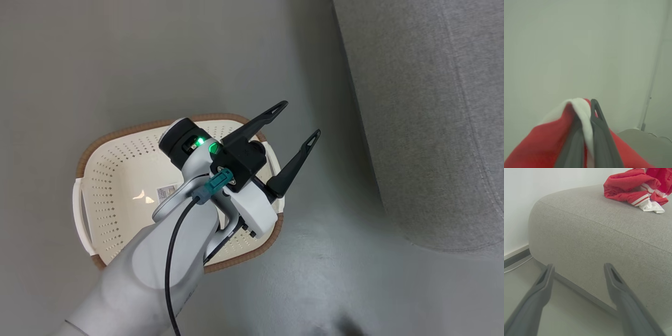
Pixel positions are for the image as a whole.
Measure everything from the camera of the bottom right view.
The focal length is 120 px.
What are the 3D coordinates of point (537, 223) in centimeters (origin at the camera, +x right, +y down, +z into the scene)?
(-16.2, -9.4, 39.8)

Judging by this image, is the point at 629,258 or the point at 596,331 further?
the point at 596,331

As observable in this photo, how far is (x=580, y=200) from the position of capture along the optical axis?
1.248ft

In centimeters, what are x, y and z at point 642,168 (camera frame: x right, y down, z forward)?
(15.2, -23.3, 35.3)

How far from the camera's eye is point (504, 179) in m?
0.414

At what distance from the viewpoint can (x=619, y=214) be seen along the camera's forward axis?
13.13 inches

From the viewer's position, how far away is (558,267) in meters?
0.422

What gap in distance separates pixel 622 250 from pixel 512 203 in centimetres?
46.3

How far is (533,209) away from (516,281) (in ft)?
1.055

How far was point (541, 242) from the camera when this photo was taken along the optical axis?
41.7 centimetres

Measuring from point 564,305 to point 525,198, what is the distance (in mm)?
476

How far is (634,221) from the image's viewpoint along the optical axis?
0.315 m

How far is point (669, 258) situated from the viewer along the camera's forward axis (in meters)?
0.263

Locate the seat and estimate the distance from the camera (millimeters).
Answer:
(621,244), 293 millimeters

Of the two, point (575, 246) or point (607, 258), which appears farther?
point (575, 246)

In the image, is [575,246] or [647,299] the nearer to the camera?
[647,299]

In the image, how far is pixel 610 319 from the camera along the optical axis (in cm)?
46.4

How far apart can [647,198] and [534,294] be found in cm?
36.9
